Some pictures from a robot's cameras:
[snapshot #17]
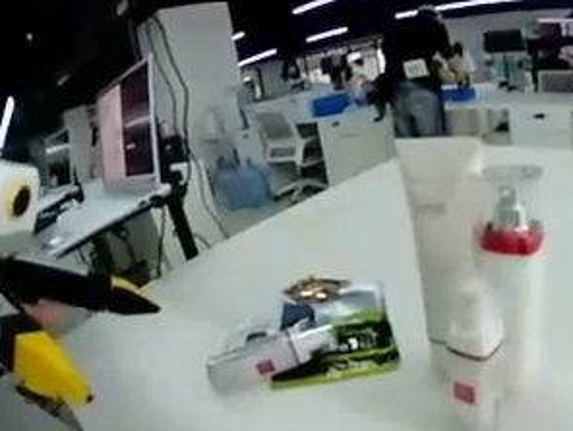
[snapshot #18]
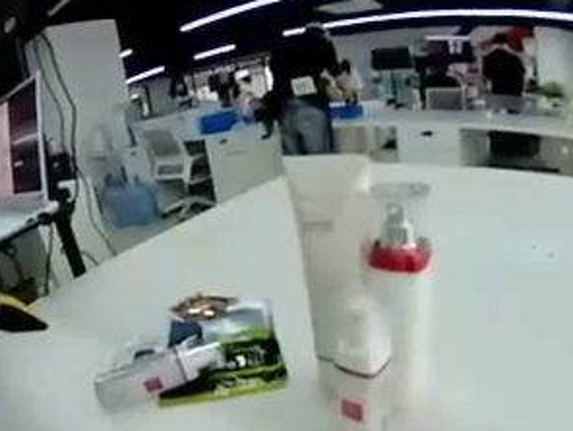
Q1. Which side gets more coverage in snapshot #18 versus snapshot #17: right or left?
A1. right

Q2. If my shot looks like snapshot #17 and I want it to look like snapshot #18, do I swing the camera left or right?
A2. right

